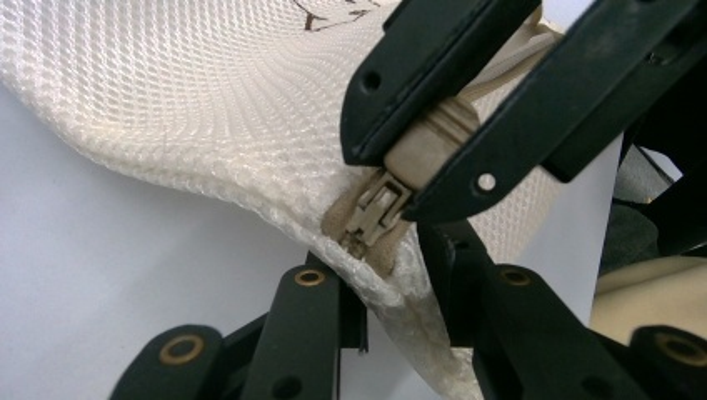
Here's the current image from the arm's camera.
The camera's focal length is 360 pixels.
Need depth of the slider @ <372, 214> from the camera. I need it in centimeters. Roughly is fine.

6

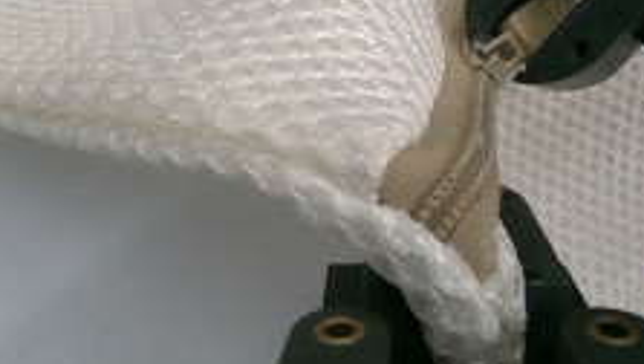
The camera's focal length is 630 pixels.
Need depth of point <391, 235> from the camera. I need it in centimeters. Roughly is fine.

6

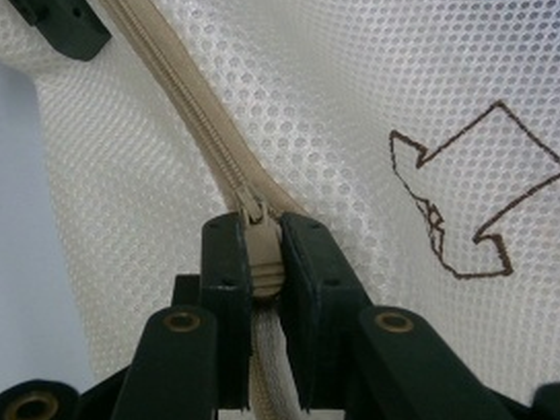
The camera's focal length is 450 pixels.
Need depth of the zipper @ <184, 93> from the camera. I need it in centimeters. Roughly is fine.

10

